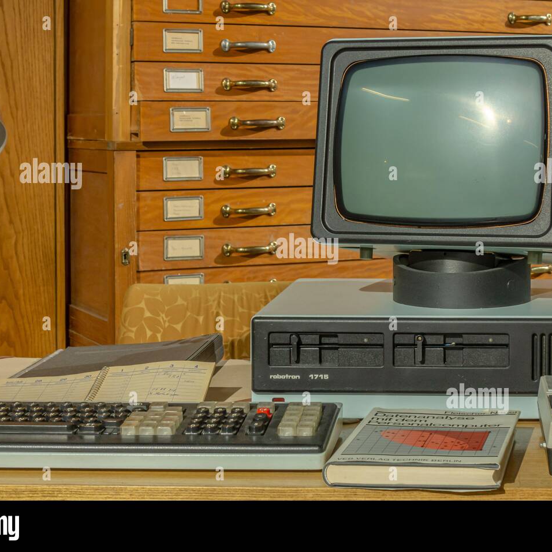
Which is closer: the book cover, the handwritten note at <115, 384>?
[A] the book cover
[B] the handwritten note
[A] the book cover
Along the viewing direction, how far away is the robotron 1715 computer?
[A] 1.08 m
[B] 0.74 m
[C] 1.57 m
[C] 1.57 m
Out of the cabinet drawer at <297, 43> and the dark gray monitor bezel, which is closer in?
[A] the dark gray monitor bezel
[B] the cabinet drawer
[A] the dark gray monitor bezel
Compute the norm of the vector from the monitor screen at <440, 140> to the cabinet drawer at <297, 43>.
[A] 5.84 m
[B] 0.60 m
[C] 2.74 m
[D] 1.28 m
[D] 1.28 m
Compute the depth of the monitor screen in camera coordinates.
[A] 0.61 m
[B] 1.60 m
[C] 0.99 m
[B] 1.60 m
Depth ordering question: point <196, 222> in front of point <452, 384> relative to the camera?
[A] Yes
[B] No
[B] No
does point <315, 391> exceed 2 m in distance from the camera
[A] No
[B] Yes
[A] No
